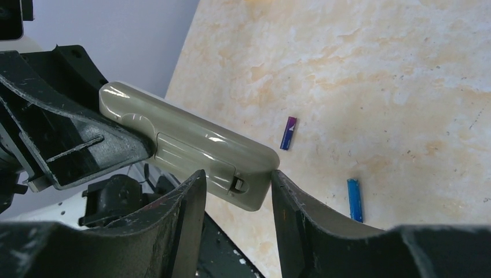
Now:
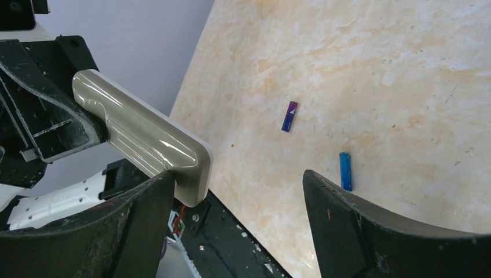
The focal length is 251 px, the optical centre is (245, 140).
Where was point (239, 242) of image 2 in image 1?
[238, 269]
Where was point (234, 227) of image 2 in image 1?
[230, 252]
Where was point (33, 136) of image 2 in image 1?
moved
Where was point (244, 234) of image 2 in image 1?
[242, 260]
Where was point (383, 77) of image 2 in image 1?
[394, 95]
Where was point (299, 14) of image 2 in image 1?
[294, 18]
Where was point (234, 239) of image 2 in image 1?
[232, 265]
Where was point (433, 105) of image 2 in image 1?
[454, 130]
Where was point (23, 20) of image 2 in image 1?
moved
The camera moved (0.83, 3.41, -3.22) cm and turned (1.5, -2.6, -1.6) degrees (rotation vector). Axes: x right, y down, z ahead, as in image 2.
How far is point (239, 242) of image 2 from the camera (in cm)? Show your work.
Match in image 1: (238, 269)
Lens distortion: small
Without the rotation = (238, 269) rotated by (-1.5, 2.6, 1.6) degrees = (246, 277)
Parallax in y = 277 − 242 = 35 px
Pixels from centre = 277 − 140 = 137 px
Depth = (focal length × move down − pixels from centre × move ahead) / parallax = (251 × 3.41 − 137 × (-3.22)) / 35 = (855.91 − (-441.14)) / 35 = 1297.05 / 35 = 37.1 cm
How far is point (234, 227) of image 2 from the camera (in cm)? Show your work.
Match in image 1: (230, 252)
Lens distortion: small
Without the rotation = (230, 252) rotated by (-1.5, 2.6, 1.6) degrees = (238, 259)
Parallax in y = 259 − 227 = 32 px
Pixels from centre = 259 − 140 = 119 px
Depth = (focal length × move down − pixels from centre × move ahead) / parallax = (251 × 3.41 − 119 × (-3.22)) / 32 = (855.91 − (-383.18)) / 32 = 1239.09 / 32 = 38.7 cm
